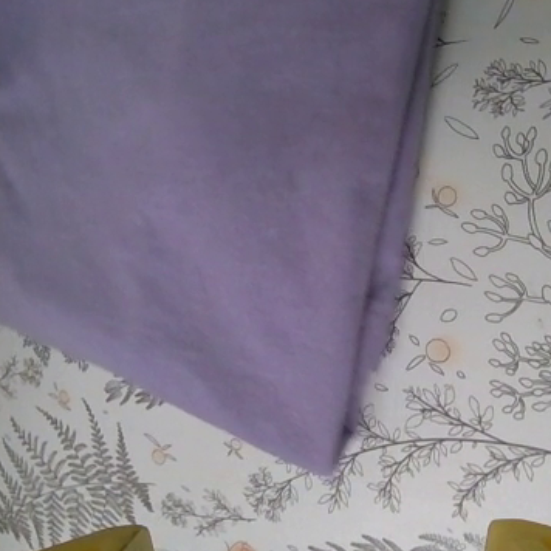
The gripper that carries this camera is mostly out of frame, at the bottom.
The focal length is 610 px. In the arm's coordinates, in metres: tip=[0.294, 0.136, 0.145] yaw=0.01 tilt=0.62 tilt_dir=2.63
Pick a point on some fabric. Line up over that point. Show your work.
Fabric: at (178, 208)
Where the gripper would land: (521, 374)
Error right in the picture ~ -0.125 m
Error up in the picture ~ 0.059 m
Picture right, in the arm's axes = (cos(yaw), sin(yaw)) = (cos(0.01), sin(0.01)) = (1.000, 0.010)
Picture up, in the arm's axes = (-sin(yaw), cos(yaw)) = (-0.010, 1.000)
Move = error right * picture right + error up * picture up = -0.125 * (1.000, 0.010) + 0.059 * (-0.010, 1.000) = (-0.126, 0.058) m
Goal = tip + move = (0.294, 0.136) + (-0.126, 0.058) = (0.168, 0.194) m
Distance to move = sqrt((-0.126)**2 + 0.058**2) = 0.139 m
Lined up to begin with (within 0.02 m)? 0.139 >= 0.02, so no
